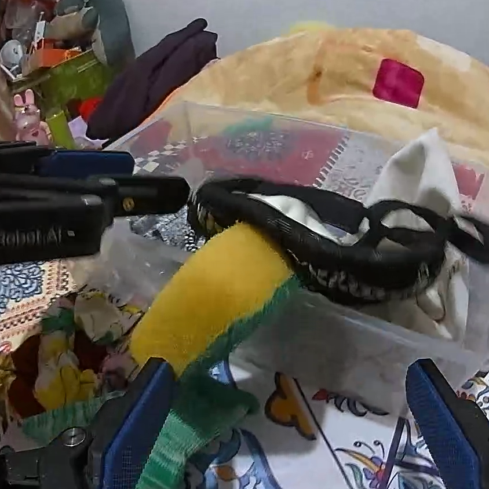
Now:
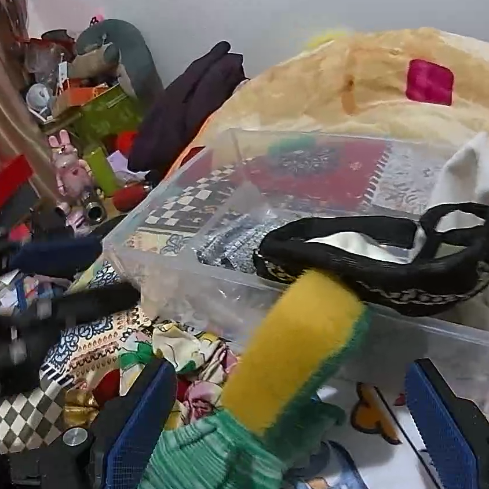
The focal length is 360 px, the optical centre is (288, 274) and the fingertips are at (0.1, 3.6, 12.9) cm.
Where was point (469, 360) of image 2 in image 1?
[394, 361]
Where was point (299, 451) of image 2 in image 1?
[208, 436]
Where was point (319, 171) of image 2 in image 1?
[271, 157]
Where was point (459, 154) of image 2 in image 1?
[407, 148]
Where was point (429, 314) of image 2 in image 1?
[355, 306]
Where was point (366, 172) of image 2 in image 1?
[317, 162]
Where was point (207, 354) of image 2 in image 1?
[125, 326]
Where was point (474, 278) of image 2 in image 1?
[412, 277]
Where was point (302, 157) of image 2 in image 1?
[255, 140]
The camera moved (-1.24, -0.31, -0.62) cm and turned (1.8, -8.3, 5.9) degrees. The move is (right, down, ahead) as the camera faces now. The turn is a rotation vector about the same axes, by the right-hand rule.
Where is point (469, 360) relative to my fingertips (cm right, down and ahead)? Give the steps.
Same point in image 1: (394, 361)
Lens distortion: too large to triangulate
Estimated depth ≈ 13.3 cm
Right of the camera ≈ 7.5 cm
Down from the camera ≈ 3.6 cm
From the fingertips = (right, down, depth) - fingertips = (7.5, 3.6, 13.3) - (0.1, 3.6, 12.9) = (7.4, 0.0, 0.4) cm
Is that point where the fingertips would close? no
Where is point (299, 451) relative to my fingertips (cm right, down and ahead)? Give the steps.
Same point in image 1: (208, 436)
Lens distortion: too large to triangulate
Estimated depth ≈ 15.5 cm
Right of the camera ≈ 0.5 cm
Down from the camera ≈ 8.3 cm
From the fingertips = (right, down, depth) - fingertips = (0.5, 8.3, 15.5) - (0.1, 3.6, 12.9) = (0.4, 4.7, 2.6) cm
Is that point where the fingertips would close? no
